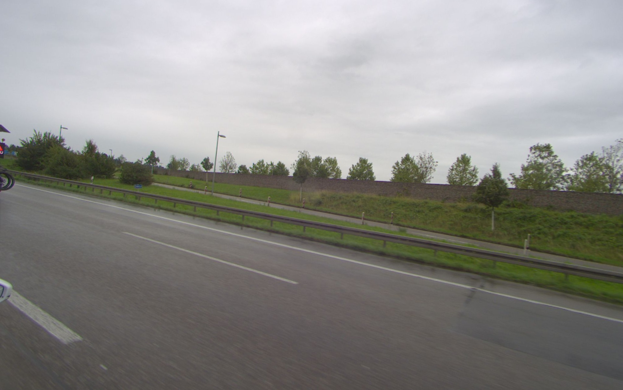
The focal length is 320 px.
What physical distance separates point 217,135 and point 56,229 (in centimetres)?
2446

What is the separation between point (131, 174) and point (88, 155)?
8239mm

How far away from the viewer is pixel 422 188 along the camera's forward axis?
3646 centimetres

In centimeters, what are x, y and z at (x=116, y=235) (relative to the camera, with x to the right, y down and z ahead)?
(-528, 83, 863)

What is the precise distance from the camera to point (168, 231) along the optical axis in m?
10.9

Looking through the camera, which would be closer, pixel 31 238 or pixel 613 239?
pixel 31 238

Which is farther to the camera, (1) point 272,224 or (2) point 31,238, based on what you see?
(1) point 272,224

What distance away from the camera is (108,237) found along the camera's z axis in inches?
323

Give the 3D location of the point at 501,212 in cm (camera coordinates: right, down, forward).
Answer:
(1707, 79, 2901)

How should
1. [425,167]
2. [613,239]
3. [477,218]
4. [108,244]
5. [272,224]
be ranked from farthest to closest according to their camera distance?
1. [425,167]
2. [477,218]
3. [613,239]
4. [272,224]
5. [108,244]

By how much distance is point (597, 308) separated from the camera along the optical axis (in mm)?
7512

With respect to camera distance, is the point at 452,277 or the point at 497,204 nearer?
the point at 452,277

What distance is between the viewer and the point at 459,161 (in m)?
57.7

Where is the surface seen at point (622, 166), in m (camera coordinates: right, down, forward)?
(26.57, -3.10, 27.49)

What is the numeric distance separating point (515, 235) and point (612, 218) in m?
7.01

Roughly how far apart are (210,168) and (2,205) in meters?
44.3

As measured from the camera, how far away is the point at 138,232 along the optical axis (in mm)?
9586

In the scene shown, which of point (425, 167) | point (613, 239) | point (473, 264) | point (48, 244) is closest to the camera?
point (48, 244)

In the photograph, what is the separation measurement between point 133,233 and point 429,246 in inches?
393

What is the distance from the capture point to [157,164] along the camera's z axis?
70.6 m

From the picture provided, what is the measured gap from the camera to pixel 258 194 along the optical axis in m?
46.2

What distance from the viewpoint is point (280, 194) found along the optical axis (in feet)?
149

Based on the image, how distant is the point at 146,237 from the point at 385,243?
8.80m
